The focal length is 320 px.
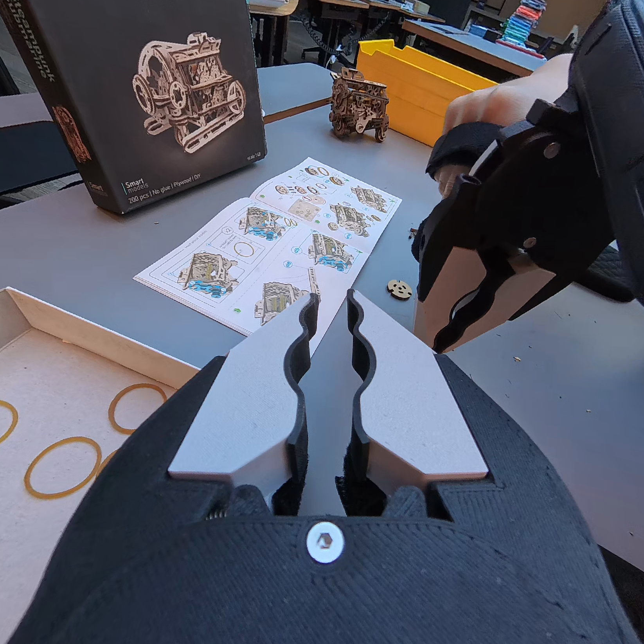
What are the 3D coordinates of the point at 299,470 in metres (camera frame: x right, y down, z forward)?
(-0.005, 0.037, 0.078)

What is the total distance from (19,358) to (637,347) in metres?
0.530

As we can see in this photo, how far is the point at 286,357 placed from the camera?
95mm

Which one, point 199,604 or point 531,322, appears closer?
point 199,604

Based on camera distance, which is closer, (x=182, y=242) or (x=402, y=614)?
(x=402, y=614)

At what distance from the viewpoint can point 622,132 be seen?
0.299 ft

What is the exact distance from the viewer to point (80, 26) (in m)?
0.204

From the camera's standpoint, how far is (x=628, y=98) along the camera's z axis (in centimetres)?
9.1

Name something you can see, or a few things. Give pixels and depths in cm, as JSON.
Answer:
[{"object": "yellow bin", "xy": [418, 82], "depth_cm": 53.7}, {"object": "open instruction booklet", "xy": [276, 240], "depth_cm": 29.4}, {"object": "round wooden disc", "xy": [399, 288], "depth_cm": 29.4}, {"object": "assembled wooden model", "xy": [359, 110], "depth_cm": 48.8}, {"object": "cardboard tray", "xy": [93, 338], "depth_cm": 17.8}, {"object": "dark kit box", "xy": [130, 70], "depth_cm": 23.4}]

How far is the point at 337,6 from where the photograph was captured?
9.461 feet

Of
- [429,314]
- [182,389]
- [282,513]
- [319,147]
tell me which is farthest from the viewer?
[319,147]

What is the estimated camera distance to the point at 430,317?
195mm

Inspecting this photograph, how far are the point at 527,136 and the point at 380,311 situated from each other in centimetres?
9.1

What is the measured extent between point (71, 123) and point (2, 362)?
166 mm

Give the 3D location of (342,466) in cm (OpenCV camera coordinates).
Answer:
(1.3, 8.4, 18.1)

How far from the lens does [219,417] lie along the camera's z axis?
7.7cm

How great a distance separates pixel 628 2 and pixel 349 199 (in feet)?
0.977

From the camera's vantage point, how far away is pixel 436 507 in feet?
0.197
